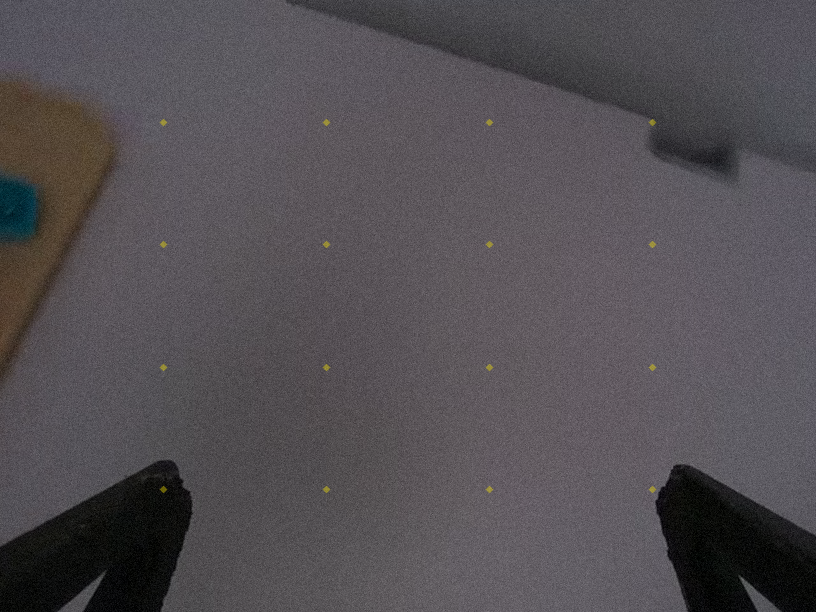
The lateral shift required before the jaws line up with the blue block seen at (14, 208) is 22.5 cm to the left.
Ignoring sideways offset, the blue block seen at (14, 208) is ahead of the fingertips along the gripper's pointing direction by 20.1 cm.
